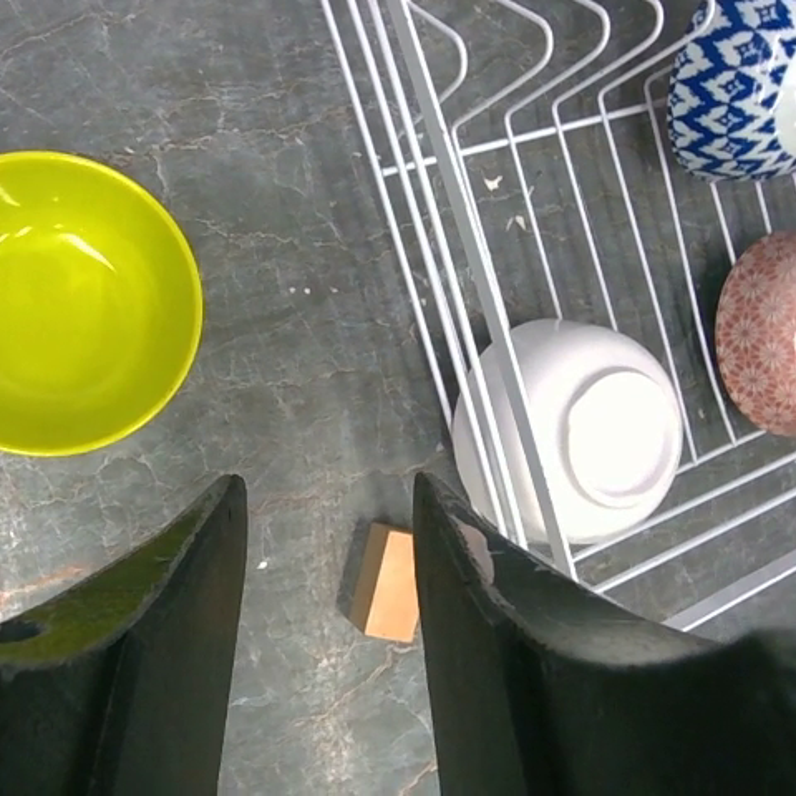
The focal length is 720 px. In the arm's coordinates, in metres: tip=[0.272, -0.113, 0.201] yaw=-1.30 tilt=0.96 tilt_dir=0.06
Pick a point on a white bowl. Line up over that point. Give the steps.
White bowl: pixel (606, 410)
Spot straight below the gripper: (213, 459)
Error right in the picture ≈ 0.155 m
Error up in the picture ≈ 0.020 m
Picture right, in the arm's axes = (cos(yaw), sin(yaw)) = (cos(-1.30), sin(-1.30)) = (0.267, -0.964)
Picture up, in the arm's axes = (-sin(yaw), cos(yaw)) = (0.964, 0.267)
Move = error right × picture right + error up × picture up = 0.155 × (0.267, -0.964) + 0.020 × (0.964, 0.267) = (0.061, -0.144) m
New position = tip + move = (0.272, -0.113) + (0.061, -0.144) = (0.333, -0.257) m
Distance to move = √(0.061² + (-0.144)²) = 0.156 m
Lined up to begin with (within 0.02 m)? 0.156 ≥ 0.02, so no
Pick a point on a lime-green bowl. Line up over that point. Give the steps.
Lime-green bowl: pixel (38, 291)
Spot straight below the gripper: (213, 459)
Error right in the picture ≈ -0.076 m
Error up in the picture ≈ 0.072 m
Picture right, in the arm's axes = (cos(yaw), sin(yaw)) = (cos(-1.30), sin(-1.30)) = (0.267, -0.964)
Picture up, in the arm's axes = (-sin(yaw), cos(yaw)) = (0.964, 0.267)
Move = error right × picture right + error up × picture up = -0.076 × (0.267, -0.964) + 0.072 × (0.964, 0.267) = (0.049, 0.092) m
New position = tip + move = (0.272, -0.113) + (0.049, 0.092) = (0.321, -0.021) m
Distance to move = √(0.049² + 0.092²) = 0.104 m
Lined up to begin with (within 0.02 m)? 0.104 ≥ 0.02, so no
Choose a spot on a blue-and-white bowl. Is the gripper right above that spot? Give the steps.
Blue-and-white bowl: pixel (786, 78)
Spot straight below the gripper: (213, 459)
Error right in the picture ≈ 0.237 m
Error up in the picture ≈ 0.166 m
Picture right, in the arm's axes = (cos(yaw), sin(yaw)) = (cos(-1.30), sin(-1.30)) = (0.267, -0.964)
Picture up, in the arm's axes = (-sin(yaw), cos(yaw)) = (0.964, 0.267)
Move = error right × picture right + error up × picture up = 0.237 × (0.267, -0.964) + 0.166 × (0.964, 0.267) = (0.223, -0.184) m
New position = tip + move = (0.272, -0.113) + (0.223, -0.184) = (0.495, -0.297) m
Distance to move = √(0.223² + (-0.184)²) = 0.289 m
Lined up (within 0.02 m)? 0.289 ≥ 0.02, so no
